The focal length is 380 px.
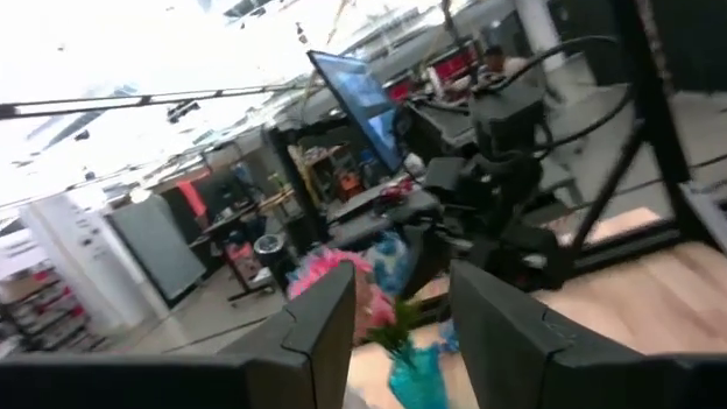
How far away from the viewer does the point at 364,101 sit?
3.946ft

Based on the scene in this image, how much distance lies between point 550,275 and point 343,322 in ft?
0.908

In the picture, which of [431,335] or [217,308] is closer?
[431,335]

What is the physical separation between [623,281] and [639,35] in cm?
39.5

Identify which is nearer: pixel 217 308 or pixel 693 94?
pixel 693 94

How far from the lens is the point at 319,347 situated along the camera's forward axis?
0.204 feet

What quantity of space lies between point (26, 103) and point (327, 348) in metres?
3.398

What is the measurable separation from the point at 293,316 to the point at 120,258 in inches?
243.14

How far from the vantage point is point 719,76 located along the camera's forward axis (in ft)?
10.466

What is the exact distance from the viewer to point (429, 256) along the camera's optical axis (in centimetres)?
38.6

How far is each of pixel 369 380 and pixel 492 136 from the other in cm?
55.3

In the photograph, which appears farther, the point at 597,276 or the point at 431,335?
the point at 431,335

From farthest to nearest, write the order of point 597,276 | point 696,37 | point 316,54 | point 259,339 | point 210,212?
point 210,212 > point 696,37 > point 316,54 > point 597,276 > point 259,339

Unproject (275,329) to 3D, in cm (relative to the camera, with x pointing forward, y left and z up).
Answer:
(6.7, 1.6, -2.2)

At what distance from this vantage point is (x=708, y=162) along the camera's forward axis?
2437mm

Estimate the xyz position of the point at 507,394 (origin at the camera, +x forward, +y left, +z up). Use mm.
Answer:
(71, -27, -36)

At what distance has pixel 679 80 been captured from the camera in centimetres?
355.6

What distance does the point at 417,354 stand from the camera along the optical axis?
0.561 m

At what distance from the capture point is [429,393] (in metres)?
0.546

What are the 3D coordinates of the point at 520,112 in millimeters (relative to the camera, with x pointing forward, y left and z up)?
(337, -141, 83)

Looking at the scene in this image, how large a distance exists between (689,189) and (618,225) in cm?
17.5

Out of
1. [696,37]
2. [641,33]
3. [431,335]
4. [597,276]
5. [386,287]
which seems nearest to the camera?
[386,287]

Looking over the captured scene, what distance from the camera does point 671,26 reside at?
11.176ft
